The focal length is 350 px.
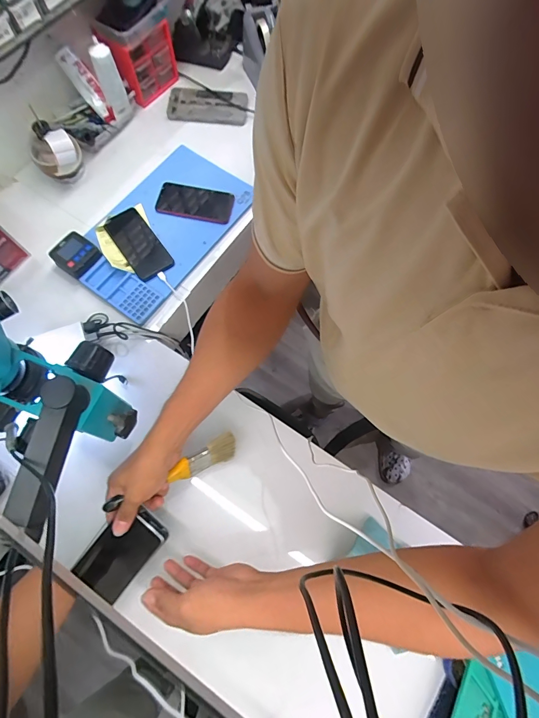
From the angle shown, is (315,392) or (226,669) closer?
(226,669)

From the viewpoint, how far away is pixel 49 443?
1.173ft

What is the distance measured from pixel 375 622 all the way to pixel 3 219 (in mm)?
904

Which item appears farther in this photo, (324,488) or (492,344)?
(324,488)

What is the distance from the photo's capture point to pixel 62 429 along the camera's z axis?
366 millimetres

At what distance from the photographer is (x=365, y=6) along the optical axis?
0.573 ft

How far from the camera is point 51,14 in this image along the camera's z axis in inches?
21.74

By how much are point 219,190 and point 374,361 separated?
23.75 inches

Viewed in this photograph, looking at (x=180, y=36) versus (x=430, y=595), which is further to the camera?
(x=180, y=36)

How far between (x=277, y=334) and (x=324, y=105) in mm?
287

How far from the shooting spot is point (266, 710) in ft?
1.621

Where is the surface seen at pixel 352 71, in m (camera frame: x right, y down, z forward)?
(0.044, -0.153, 0.187)

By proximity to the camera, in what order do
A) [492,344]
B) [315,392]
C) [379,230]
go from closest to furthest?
[492,344], [379,230], [315,392]

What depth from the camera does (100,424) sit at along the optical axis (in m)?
0.431

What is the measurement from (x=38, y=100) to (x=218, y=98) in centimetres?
37.4

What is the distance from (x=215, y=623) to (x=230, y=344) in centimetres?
31.4

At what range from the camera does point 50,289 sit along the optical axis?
68.3cm

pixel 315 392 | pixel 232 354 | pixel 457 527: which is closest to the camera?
pixel 232 354

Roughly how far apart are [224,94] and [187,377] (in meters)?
0.740

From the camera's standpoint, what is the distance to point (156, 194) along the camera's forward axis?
0.730 meters

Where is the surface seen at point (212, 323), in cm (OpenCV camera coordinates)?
(-7.3, -4.5, 44.8)

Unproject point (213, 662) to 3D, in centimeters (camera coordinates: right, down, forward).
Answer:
(-8.5, 46.4, 53.6)

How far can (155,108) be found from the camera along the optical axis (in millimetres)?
807
